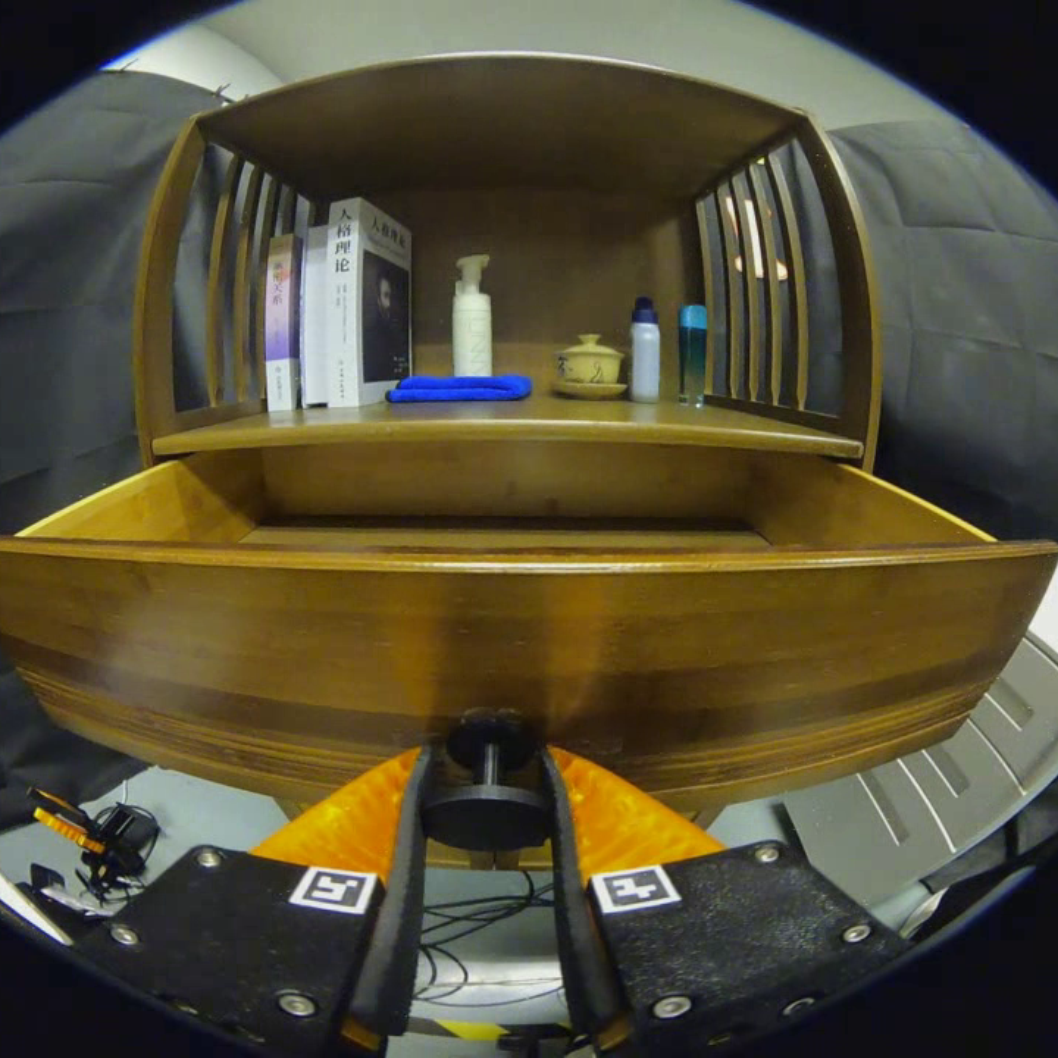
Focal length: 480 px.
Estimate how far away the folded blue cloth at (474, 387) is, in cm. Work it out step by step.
Actual size ≈ 14.7 cm
Edges: (389, 390), (532, 386)
Size in the image = √((532 − 389)² + (390 − 386)²) = 143 px
Distance = focal length × actual size / size in the image = 480 × 14.7 / 143 = 49.3 cm
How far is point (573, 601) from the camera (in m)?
0.12
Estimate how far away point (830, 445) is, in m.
0.27
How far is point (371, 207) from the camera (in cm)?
37.1
